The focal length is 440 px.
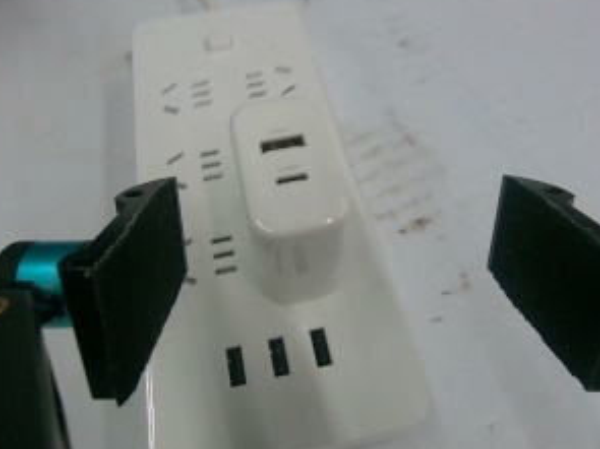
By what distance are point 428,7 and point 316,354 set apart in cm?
24.1

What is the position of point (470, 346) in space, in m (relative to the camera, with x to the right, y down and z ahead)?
(0.067, 0.048, 0.173)

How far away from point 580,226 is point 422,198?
0.418 ft

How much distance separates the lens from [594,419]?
0.520 ft

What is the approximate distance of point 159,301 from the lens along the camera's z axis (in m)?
0.096

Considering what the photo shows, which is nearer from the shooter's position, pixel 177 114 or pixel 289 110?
pixel 289 110

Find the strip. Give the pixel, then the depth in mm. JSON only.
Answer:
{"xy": [208, 68], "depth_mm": 212}

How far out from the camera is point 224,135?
191 millimetres

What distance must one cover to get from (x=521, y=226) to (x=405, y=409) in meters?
0.069

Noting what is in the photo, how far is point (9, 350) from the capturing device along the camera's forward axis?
0.194 feet

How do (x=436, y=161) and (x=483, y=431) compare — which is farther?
(x=436, y=161)

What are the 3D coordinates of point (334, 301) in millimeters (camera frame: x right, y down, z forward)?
(12, 27, 151)

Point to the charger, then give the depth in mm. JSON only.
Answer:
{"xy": [289, 189], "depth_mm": 117}

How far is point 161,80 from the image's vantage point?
20.9cm

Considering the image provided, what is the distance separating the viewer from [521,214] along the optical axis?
0.097 metres

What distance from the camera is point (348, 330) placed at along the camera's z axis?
0.147 metres

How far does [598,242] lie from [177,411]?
4.72 inches

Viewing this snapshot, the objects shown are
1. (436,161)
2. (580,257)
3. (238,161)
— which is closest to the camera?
(580,257)

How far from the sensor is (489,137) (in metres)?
0.226
